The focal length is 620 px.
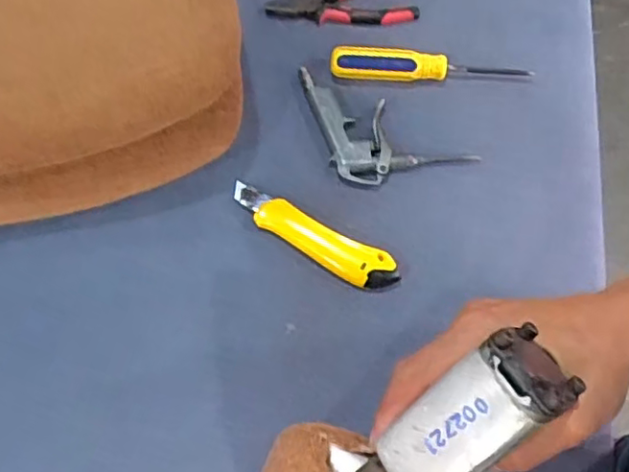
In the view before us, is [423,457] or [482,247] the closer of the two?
[423,457]

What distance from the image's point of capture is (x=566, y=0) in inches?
26.49

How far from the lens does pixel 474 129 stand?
2.003 feet

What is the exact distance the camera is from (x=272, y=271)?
556mm

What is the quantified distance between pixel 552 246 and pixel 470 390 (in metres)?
0.358

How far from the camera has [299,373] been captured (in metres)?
0.526

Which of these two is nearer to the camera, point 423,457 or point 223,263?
point 423,457

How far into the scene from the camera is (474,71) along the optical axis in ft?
2.055

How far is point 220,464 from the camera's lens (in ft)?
1.667

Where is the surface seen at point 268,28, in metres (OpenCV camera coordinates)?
(-0.048, -0.219, 0.652)

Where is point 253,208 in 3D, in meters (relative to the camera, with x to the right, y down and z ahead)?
(-0.056, -0.025, 0.572)

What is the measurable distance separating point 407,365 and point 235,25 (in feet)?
1.062

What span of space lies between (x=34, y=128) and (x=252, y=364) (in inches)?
10.24

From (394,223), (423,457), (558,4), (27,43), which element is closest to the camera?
(423,457)

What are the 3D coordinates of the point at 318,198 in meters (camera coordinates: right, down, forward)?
(0.004, -0.035, 0.576)

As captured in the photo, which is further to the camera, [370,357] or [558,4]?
[558,4]

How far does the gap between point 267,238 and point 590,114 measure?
35.1 centimetres

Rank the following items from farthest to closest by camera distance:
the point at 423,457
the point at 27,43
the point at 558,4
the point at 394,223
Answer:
the point at 558,4, the point at 394,223, the point at 27,43, the point at 423,457

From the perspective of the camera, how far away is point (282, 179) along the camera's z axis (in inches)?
22.93

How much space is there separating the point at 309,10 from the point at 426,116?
17.0 cm

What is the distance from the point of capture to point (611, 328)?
31.1 centimetres

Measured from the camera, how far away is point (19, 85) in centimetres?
48.8

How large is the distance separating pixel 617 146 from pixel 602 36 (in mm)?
331
